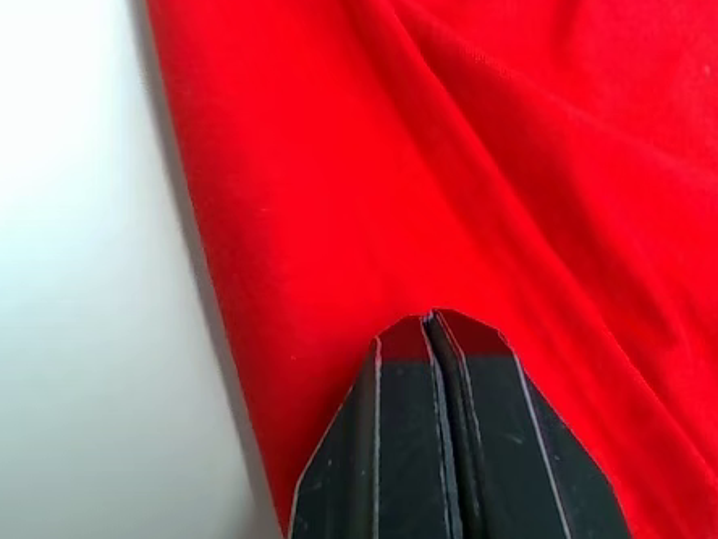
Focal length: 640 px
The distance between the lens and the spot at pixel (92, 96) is 4.9in.
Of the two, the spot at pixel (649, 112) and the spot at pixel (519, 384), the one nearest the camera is the spot at pixel (519, 384).
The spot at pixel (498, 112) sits 4.9in from the camera.
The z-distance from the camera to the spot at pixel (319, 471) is 2.5in.
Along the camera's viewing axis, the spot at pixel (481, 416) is 2.5in out.
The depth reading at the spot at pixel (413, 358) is 3.0in.
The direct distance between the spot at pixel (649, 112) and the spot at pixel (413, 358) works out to 3.9in.
